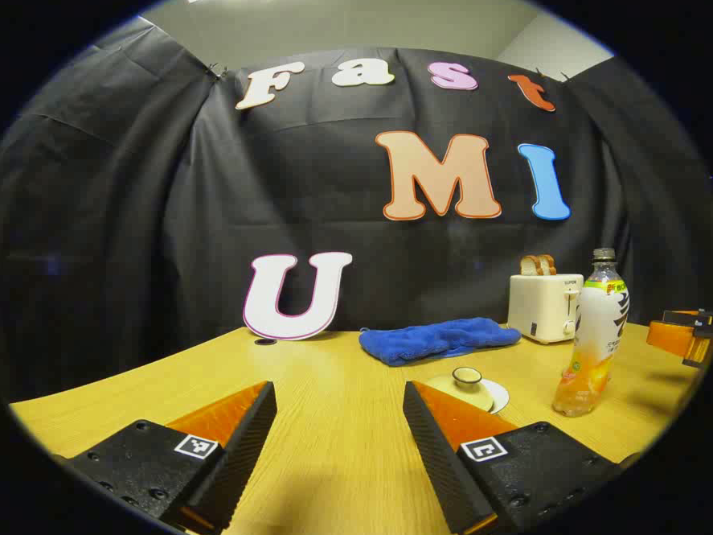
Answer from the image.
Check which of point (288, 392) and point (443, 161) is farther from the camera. point (443, 161)
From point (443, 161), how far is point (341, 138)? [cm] 31.9 cm
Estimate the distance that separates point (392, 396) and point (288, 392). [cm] 13.6 cm
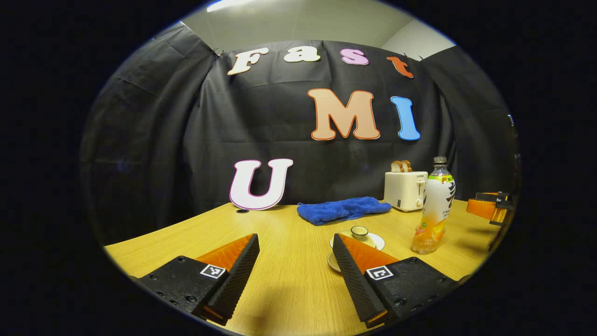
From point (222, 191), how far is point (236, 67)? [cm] 88.6 cm
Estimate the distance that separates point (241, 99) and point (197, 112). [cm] 25.3 cm
